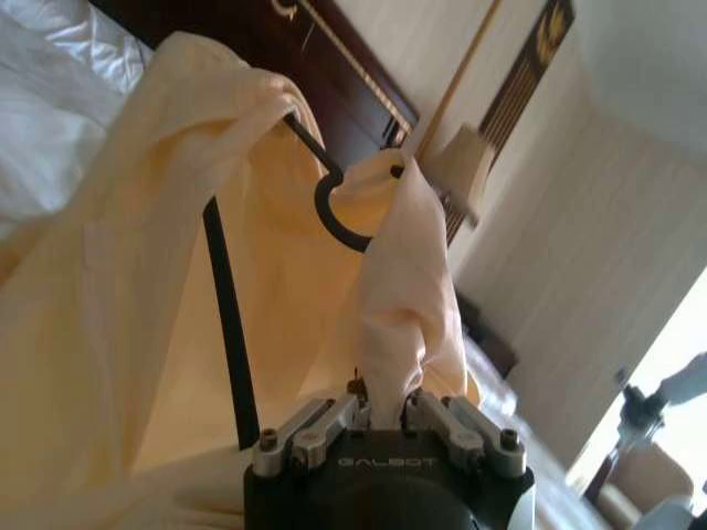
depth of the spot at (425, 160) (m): 2.2
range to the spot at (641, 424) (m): 1.1
